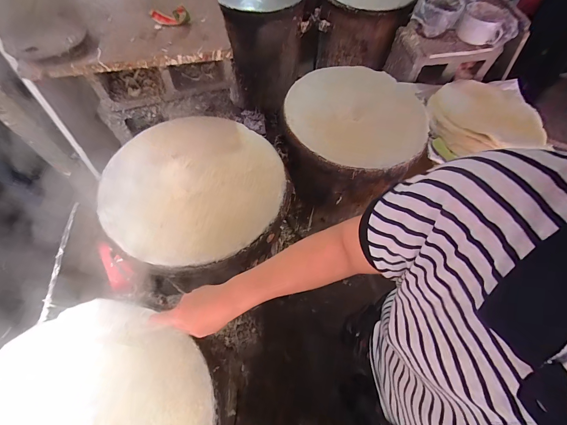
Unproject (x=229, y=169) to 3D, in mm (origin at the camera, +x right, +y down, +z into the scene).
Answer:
(-114, -92, 605)

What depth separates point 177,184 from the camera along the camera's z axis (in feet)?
1.927

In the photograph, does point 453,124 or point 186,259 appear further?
point 453,124

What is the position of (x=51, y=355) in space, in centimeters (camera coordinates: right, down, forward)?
(-36.7, 22.7, 45.4)

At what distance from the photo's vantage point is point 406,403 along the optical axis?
1.050 feet

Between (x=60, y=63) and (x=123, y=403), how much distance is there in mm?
639

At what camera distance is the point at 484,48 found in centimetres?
101.3

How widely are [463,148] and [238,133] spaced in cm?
72.1

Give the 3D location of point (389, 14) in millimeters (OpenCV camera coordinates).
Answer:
(391, -728, 1023)

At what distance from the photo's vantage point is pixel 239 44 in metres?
1.164

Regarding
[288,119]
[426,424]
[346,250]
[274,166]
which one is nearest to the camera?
[426,424]

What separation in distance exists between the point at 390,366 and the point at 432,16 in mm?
1105

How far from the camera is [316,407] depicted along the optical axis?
3.422 ft

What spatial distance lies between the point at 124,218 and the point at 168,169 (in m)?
0.131

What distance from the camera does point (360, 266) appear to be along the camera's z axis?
0.400 metres

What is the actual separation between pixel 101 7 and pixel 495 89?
1.285 m

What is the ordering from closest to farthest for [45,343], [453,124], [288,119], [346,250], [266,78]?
[346,250] → [45,343] → [288,119] → [453,124] → [266,78]

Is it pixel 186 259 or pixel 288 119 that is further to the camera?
pixel 288 119

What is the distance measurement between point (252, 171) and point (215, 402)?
426 mm

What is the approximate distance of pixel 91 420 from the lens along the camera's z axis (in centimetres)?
39.8

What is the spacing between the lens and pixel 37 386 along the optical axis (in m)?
0.438

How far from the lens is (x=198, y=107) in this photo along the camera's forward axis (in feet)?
3.448

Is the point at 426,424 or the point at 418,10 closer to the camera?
the point at 426,424
